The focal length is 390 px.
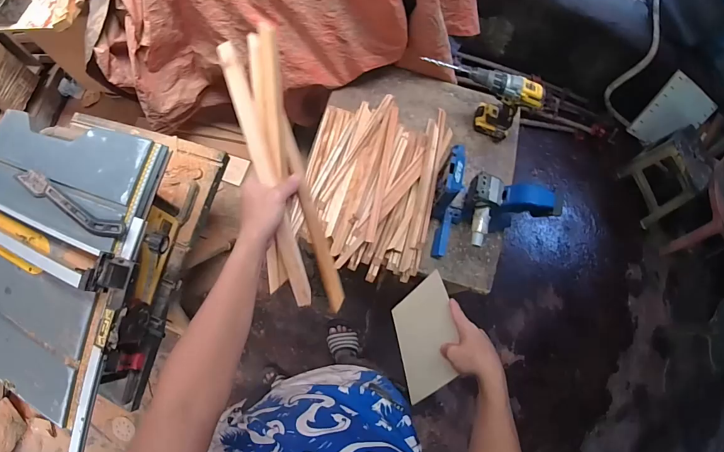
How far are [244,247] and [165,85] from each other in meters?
0.968

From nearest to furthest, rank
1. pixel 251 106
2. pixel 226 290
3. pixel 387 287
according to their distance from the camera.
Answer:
pixel 226 290 → pixel 251 106 → pixel 387 287

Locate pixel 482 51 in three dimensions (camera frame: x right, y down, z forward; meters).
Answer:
(0.666, -0.884, 1.808)

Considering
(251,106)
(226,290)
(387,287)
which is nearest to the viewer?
(226,290)

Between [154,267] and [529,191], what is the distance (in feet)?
3.240

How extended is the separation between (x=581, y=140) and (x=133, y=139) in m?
2.074

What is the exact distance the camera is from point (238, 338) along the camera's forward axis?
42.7 centimetres

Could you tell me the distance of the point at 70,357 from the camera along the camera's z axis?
1.948 feet

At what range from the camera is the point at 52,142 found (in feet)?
2.317

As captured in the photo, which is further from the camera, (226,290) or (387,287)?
(387,287)

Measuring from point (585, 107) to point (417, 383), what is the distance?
194.1cm

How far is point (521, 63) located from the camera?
1.777m

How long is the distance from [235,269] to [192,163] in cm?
71.3

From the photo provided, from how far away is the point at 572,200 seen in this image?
70.45 inches

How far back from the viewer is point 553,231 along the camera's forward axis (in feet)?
5.607

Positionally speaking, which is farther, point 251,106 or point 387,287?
point 387,287

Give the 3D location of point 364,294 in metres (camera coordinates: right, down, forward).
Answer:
(0.013, 0.280, 1.584)

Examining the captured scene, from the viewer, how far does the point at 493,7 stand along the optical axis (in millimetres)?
1544

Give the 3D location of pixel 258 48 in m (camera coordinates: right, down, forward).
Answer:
(-0.137, -0.249, 0.486)

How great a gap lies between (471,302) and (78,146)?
1.570 m

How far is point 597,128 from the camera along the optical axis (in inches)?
69.16

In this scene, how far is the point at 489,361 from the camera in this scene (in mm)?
532
